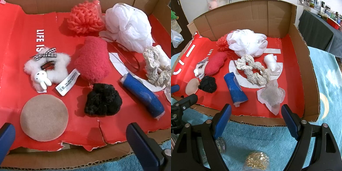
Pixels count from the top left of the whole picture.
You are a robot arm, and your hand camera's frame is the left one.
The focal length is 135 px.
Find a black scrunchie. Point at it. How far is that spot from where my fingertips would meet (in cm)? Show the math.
Where the fingertips would meet: at (69, 120), depth ~ 13.1 cm
Black scrunchie: at (102, 100), depth ~ 13.9 cm
Ahead = object depth - fingertip depth = 13.9 - 13.1 = 0.8 cm
Right of the fingertips ~ 3.4 cm
Down from the fingertips ~ -1.9 cm
Straight-line distance = sqrt(ahead**2 + right**2 + down**2) = sqrt(0.8**2 + 3.4**2 + (-1.9)**2) = 4.0 cm
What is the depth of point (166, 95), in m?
0.177
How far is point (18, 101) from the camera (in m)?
0.154
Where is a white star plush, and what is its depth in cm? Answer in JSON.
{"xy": [46, 67], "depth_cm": 16.9}
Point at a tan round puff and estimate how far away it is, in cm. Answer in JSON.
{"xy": [44, 117], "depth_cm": 14.3}
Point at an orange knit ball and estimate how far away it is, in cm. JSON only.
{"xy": [85, 17], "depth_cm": 18.3}
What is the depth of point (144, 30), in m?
0.163
